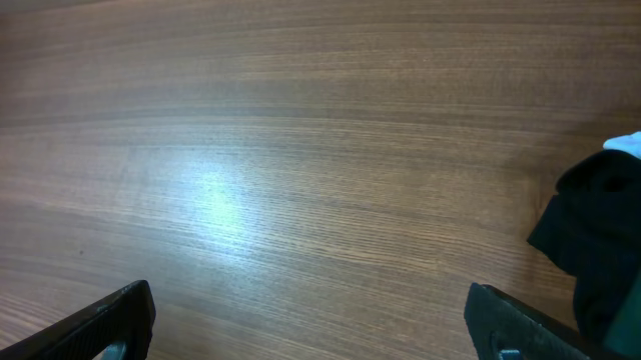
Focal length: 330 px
Prompt: To slide the black garment at pixel (586, 233) away from the centre of the photo, which side of it should you push on, right or left?
Response: Left.

Prompt: Which side of the black garment at pixel (586, 233) do I nudge, right or left, so it ends up farther from the middle of the image?
Response: Left.

Prompt: Seen through the back of a slide of this image, which side holds the cloth at pixel (626, 143), right or left?
Response: Left.

